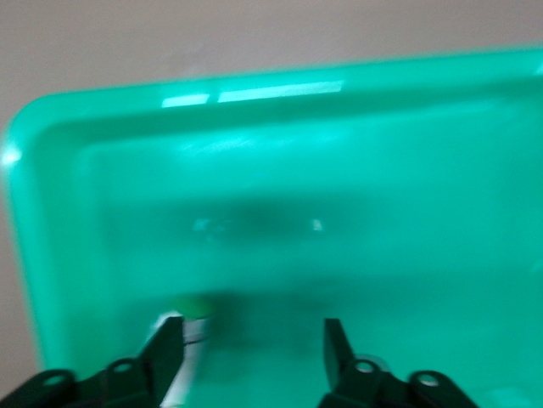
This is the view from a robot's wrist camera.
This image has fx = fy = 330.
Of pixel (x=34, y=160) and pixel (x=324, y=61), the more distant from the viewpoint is pixel (x=324, y=61).
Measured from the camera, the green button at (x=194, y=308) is 205 millimeters away.
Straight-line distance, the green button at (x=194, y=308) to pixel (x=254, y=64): 152 millimeters.
